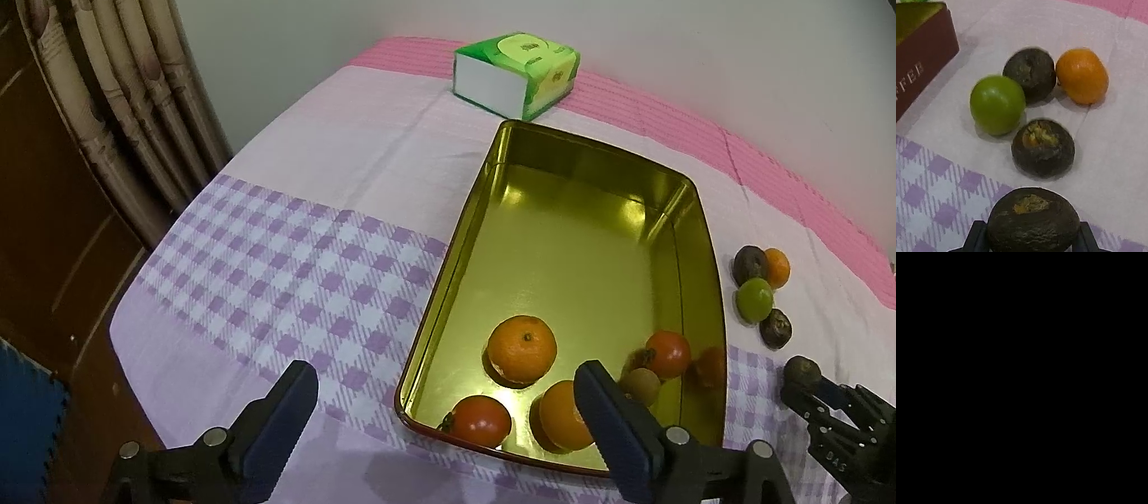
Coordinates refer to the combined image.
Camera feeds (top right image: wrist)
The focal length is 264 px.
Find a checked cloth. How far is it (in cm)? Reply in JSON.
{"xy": [926, 212], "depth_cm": 14.7}
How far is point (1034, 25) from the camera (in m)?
0.252
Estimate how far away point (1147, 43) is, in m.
0.232
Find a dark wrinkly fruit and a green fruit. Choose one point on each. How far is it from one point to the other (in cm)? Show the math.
Dark wrinkly fruit: pixel (1033, 225), depth ≈ 10.3 cm
Green fruit: pixel (997, 104), depth ≈ 15.3 cm
Gap in the image plane ≈ 6.2 cm
Depth gap = 15.3 - 10.3 = 5.0 cm
Total distance = √(gap in the image plane² + depth gap²) = √(6.2² + 5.0²) = 8.0 cm
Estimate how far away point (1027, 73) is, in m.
0.176
